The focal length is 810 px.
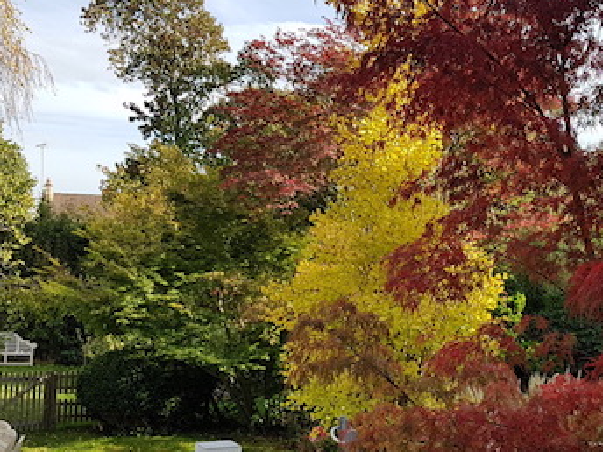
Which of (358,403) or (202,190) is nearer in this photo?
(358,403)

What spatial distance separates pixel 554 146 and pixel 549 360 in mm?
776

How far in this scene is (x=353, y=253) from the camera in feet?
19.1

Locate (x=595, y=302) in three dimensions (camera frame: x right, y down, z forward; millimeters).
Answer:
(823, 214, 2248)

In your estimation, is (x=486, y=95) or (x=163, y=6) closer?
(x=486, y=95)

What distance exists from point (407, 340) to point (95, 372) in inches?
243

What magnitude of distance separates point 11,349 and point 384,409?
556 inches

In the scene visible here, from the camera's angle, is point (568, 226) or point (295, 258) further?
point (295, 258)

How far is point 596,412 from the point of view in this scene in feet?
8.60

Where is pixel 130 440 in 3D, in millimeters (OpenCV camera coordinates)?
(-2149, 2702, 10112)

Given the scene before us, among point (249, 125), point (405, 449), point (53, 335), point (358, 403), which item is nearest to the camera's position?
point (405, 449)

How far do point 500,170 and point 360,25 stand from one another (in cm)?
79

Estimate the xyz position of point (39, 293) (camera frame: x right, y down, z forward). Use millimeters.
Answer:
(-3492, 904, 10836)

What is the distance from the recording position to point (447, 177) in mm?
3139

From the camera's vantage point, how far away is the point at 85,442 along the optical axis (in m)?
9.96

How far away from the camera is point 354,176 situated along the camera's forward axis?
5.87 m

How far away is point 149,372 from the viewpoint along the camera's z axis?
34.3 feet

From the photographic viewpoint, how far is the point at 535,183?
9.59ft

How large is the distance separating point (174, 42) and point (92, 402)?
9.06 metres

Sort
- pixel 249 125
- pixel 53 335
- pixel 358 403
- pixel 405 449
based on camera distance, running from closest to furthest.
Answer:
pixel 405 449
pixel 358 403
pixel 249 125
pixel 53 335

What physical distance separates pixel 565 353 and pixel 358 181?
10.6 feet

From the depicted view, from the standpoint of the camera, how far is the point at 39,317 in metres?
12.0

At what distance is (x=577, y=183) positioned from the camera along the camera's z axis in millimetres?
2659
